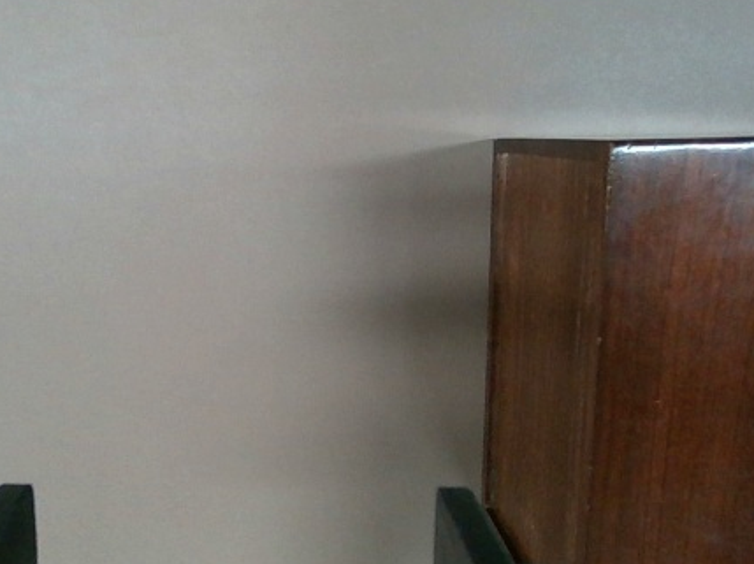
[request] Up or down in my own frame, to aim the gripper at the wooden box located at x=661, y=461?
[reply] down
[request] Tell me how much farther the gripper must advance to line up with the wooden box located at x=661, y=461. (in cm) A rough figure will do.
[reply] 23
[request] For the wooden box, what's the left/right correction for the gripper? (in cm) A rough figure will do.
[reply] right 24
